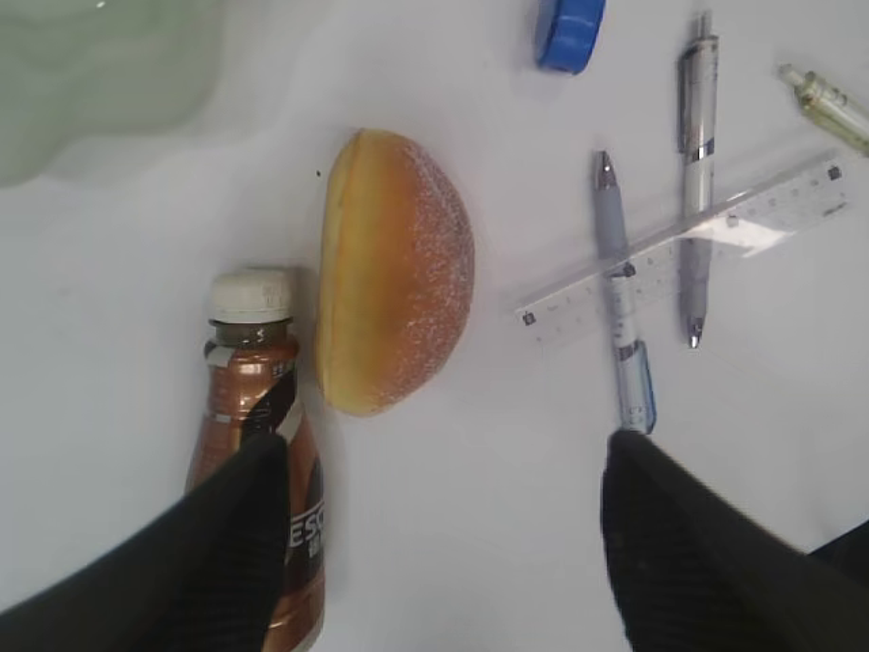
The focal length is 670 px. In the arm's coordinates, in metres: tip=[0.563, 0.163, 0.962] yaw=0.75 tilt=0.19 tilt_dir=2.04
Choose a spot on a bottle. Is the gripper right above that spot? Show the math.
Bottle: pixel (260, 394)
Where the gripper would land: (425, 325)
Error right in the image ~ -0.064 m
Error up in the image ~ -0.031 m
Image right, in the arm's axes = (cos(yaw), sin(yaw)) = (cos(0.75), sin(0.75)) = (0.732, 0.682)
Image up, in the arm's axes = (-sin(yaw), cos(yaw)) = (-0.682, 0.732)
Move = error right * image right + error up * image up = -0.064 * (0.732, 0.682) + (-0.031) * (-0.682, 0.732) = (-0.026, -0.066) m
Goal = tip + move = (0.563, 0.163) + (-0.026, -0.066) = (0.537, 0.097) m
Distance to move = sqrt((-0.026)**2 + (-0.066)**2) = 0.071 m
Lined up (within 0.02 m)? 0.071 >= 0.02, so no
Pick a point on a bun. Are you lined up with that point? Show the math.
Bun: pixel (395, 272)
Where the gripper would land: (425, 325)
Error right in the image ~ -0.011 m
Error up in the image ~ 0.021 m
Image right, in the arm's axes = (cos(yaw), sin(yaw)) = (cos(0.75), sin(0.75)) = (0.732, 0.682)
Image up, in the arm's axes = (-sin(yaw), cos(yaw)) = (-0.682, 0.732)
Move = error right * image right + error up * image up = -0.011 * (0.732, 0.682) + 0.021 * (-0.682, 0.732) = (-0.022, 0.008) m
Goal = tip + move = (0.563, 0.163) + (-0.022, 0.008) = (0.541, 0.171) m
Distance to move = sqrt((-0.022)**2 + 0.008**2) = 0.023 m
Lined up (within 0.02 m)? 0.023 >= 0.02, so no
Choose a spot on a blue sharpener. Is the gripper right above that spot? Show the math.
Blue sharpener: pixel (570, 30)
Where the gripper would land: (425, 325)
Error right in the image ~ 0.058 m
Error up in the image ~ 0.110 m
Image right, in the arm's axes = (cos(yaw), sin(yaw)) = (cos(0.75), sin(0.75)) = (0.732, 0.682)
Image up, in the arm's axes = (-sin(yaw), cos(yaw)) = (-0.682, 0.732)
Move = error right * image right + error up * image up = 0.058 * (0.732, 0.682) + 0.110 * (-0.682, 0.732) = (-0.033, 0.120) m
Goal = tip + move = (0.563, 0.163) + (-0.033, 0.120) = (0.530, 0.283) m
Distance to move = sqrt((-0.033)**2 + 0.120**2) = 0.124 m
Lined up (within 0.02 m)? 0.124 >= 0.02, so no
